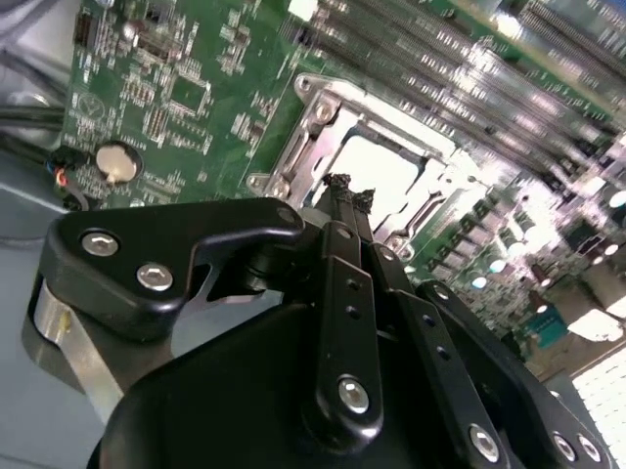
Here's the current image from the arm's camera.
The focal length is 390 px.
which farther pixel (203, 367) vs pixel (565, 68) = pixel (565, 68)
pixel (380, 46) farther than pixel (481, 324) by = 5 cm
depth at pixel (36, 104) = 20 cm
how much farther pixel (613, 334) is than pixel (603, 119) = 4 cm
